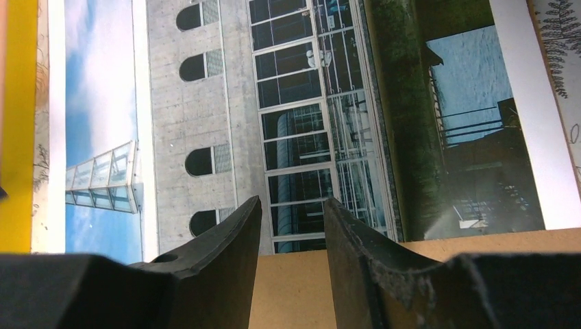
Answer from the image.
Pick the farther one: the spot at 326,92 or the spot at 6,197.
The spot at 6,197.
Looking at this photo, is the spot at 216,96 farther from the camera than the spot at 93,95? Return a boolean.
False
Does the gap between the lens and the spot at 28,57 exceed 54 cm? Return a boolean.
False
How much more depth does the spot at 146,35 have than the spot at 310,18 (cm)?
3.1 cm.
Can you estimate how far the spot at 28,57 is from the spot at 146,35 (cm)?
10.9 cm.
